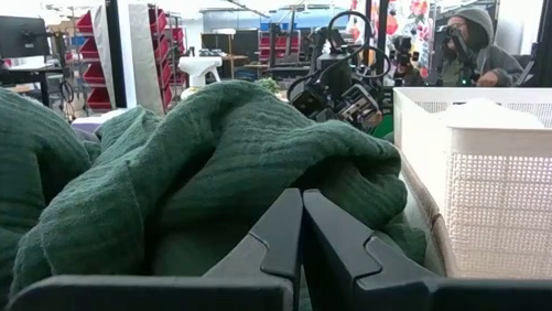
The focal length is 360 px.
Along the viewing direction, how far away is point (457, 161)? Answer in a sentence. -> Point (457, 161) has a depth from the camera of 33.4 cm.
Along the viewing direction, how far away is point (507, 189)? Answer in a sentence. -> Point (507, 189) has a depth from the camera of 33.3 cm.
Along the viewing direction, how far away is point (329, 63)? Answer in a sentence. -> Point (329, 63) has a depth from the camera of 63.7 cm.
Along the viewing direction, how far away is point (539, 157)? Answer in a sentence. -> Point (539, 157) has a depth from the camera of 31.7 cm.
